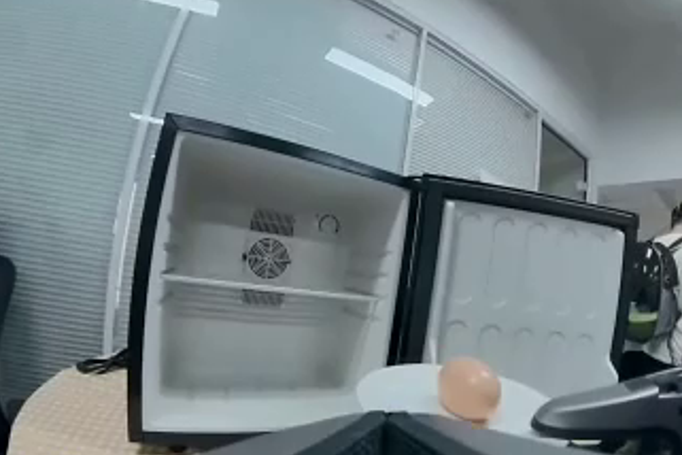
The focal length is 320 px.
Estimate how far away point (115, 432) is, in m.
0.39
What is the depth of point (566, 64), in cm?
234.3
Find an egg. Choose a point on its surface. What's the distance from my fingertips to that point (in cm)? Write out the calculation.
Where the fingertips would meet: pixel (395, 407), depth ≈ 11.0 cm
Egg: pixel (470, 390), depth ≈ 20.3 cm
Forward = object depth − fingertip depth = 20.3 − 11.0 = 9.3 cm
Right of the fingertips ≈ 5.7 cm
Down from the fingertips ≈ 3.5 cm
Distance = √(forward² + right² + down²) = √(9.3² + 5.7² + 3.5²) = 11.5 cm
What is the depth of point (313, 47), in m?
1.24
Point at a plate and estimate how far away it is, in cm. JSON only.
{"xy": [402, 392], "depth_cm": 23.0}
